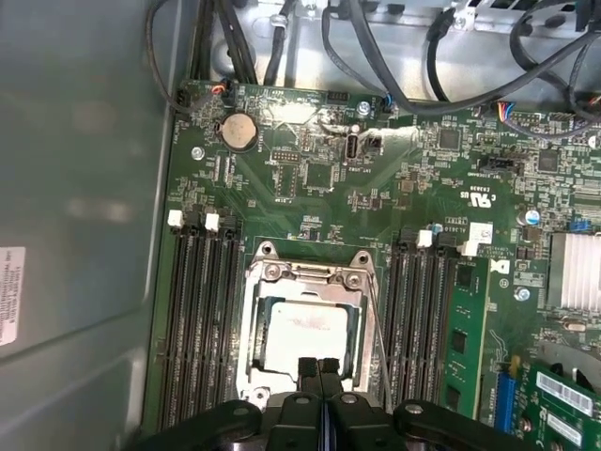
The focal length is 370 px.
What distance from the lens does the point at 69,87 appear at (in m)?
0.131

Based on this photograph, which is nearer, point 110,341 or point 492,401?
point 110,341

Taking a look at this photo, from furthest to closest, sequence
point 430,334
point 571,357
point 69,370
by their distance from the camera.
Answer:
point 430,334, point 571,357, point 69,370

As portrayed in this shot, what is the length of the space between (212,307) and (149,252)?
0.047m

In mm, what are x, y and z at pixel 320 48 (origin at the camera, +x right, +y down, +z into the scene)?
(14, -115, 235)

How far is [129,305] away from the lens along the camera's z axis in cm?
19.2

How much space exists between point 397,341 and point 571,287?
0.324ft

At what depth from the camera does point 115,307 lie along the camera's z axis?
0.179 meters

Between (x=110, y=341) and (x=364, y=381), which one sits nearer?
(x=110, y=341)

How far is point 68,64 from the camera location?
128mm

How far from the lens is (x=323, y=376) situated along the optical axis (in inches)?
5.45

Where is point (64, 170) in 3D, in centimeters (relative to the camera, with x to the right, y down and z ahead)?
(-8.4, -2.1, 13.2)

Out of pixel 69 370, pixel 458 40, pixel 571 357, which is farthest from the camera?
pixel 458 40

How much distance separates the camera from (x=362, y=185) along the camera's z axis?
0.711 ft

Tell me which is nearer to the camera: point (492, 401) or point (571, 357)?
point (571, 357)

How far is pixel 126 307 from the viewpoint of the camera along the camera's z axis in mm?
188

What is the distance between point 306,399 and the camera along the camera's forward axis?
0.113m

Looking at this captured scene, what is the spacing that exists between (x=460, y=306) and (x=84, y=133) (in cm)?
19.3

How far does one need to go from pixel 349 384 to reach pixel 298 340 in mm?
38

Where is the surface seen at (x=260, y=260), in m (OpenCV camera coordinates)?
(-0.021, 0.018, 0.213)

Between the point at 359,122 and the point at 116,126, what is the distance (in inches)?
5.08

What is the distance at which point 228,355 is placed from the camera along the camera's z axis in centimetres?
21.4

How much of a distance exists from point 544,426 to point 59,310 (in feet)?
0.717
